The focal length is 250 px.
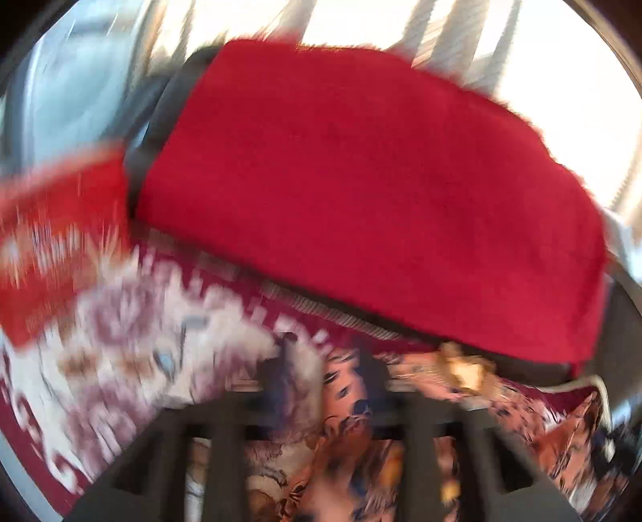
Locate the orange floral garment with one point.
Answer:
(361,434)

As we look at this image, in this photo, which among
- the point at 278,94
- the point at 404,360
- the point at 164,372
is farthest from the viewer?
the point at 278,94

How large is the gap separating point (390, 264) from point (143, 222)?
507 mm

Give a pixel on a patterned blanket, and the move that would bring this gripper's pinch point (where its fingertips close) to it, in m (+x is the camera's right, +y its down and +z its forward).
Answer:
(120, 341), offset (-0.250, 0.051, 0.096)

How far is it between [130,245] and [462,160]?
634 millimetres

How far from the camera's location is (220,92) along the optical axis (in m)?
0.395

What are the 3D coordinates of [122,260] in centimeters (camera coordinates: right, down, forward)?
(-33.9, -2.2, 32.4)

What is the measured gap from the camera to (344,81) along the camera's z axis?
0.385 m

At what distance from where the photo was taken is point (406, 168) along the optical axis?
39.4 cm

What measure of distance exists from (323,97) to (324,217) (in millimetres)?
247

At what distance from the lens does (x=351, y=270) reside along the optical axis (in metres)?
0.414

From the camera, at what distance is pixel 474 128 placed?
0.371 meters

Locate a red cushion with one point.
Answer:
(373,193)

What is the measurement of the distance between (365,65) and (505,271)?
0.519m

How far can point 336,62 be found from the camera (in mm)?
381

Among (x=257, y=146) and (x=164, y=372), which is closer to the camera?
(x=164, y=372)

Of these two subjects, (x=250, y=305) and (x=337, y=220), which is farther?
(x=337, y=220)

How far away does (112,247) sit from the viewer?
0.957 ft

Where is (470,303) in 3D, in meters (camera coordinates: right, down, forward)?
(0.288, 0.057, 0.405)

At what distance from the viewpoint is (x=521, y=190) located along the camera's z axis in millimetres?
371
